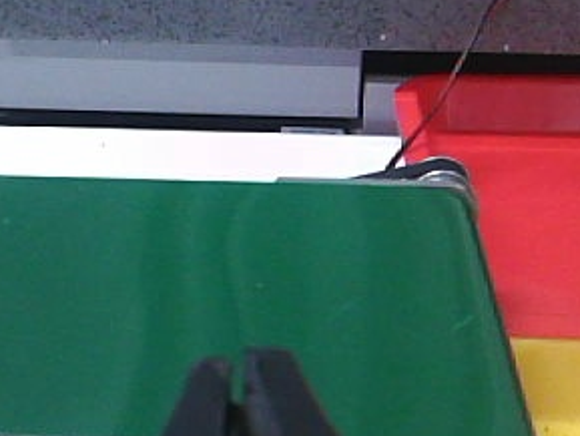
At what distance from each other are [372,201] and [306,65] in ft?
0.708

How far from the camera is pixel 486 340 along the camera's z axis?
0.311 m

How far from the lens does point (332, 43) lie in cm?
55.9

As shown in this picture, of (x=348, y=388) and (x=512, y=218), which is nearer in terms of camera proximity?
(x=348, y=388)

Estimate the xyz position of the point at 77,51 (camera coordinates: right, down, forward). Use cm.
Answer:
(-12.6, -9.9, 57.6)

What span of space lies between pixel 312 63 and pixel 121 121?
0.125 meters

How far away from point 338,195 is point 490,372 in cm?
11.1

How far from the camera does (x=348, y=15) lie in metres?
0.550

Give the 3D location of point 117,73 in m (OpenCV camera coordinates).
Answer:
(-0.104, -0.087, 0.586)

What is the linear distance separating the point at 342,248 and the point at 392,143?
0.240 metres

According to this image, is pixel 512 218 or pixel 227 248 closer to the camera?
pixel 227 248

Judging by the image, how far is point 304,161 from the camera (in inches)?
22.16

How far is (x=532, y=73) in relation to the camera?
0.579m

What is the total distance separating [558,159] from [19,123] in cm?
32.4

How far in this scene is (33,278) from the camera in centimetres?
33.4

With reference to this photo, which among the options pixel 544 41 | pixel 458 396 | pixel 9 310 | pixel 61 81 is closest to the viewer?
pixel 458 396

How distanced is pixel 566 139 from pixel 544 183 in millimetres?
54

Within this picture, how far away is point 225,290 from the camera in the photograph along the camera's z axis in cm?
33.0

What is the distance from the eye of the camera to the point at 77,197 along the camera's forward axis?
0.382m

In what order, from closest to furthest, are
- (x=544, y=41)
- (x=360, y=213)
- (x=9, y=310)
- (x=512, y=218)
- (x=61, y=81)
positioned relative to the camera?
(x=9, y=310) → (x=360, y=213) → (x=512, y=218) → (x=544, y=41) → (x=61, y=81)

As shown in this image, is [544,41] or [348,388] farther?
[544,41]

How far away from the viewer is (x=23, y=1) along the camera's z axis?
21.73 inches

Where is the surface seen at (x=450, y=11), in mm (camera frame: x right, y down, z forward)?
(88, -114, 546)
